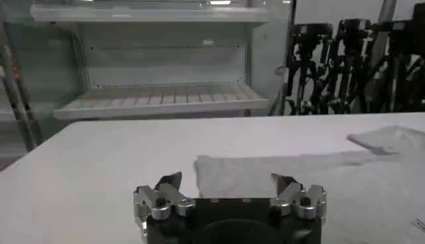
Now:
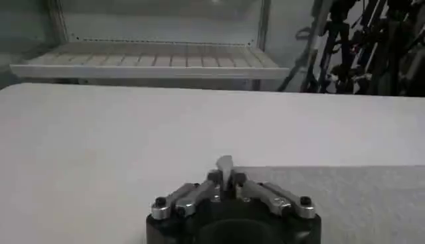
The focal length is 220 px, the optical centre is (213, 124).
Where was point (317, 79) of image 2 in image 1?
[296, 106]
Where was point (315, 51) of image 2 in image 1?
[286, 85]
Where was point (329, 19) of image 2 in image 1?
[298, 59]
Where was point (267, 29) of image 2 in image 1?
[252, 68]
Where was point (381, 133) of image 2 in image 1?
[318, 137]
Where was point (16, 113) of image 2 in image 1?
[82, 139]
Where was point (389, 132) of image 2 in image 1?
[324, 136]
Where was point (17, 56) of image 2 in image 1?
[57, 103]
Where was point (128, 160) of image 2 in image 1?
[158, 159]
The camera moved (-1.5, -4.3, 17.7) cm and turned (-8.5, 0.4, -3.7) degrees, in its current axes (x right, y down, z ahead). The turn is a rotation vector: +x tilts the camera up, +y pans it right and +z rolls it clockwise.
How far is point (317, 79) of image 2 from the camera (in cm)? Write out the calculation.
In image 1: (296, 106)
Lens distortion: small
With the camera's turn undone = (296, 106) rotated by (8.5, -0.4, 3.7) degrees = (298, 78)
Shift in x = 298 − 317 = -19 px
Pixels from centre = 298 − 213 = 85 px
Depth = (focal length × move right − pixels from centre × move ahead) ÷ shift = (220 × (-1.5) − 85 × 17.7) ÷ (-19) = (-330 − 1504.5) ÷ (-19) = -1834.5 ÷ (-19) = 96.6 cm
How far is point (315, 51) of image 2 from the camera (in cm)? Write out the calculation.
In image 1: (286, 85)
Lens distortion: small
With the camera's turn undone = (286, 85) rotated by (8.5, -0.4, 3.7) degrees = (290, 55)
Shift in x = 290 − 315 = -25 px
Pixels from centre = 290 − 213 = 77 px
Depth = (focal length × move right − pixels from centre × move ahead) ÷ shift = (220 × (-1.5) − 77 × 17.7) ÷ (-25) = (-330 − 1362.9) ÷ (-25) = -1692.9 ÷ (-25) = 67.7 cm
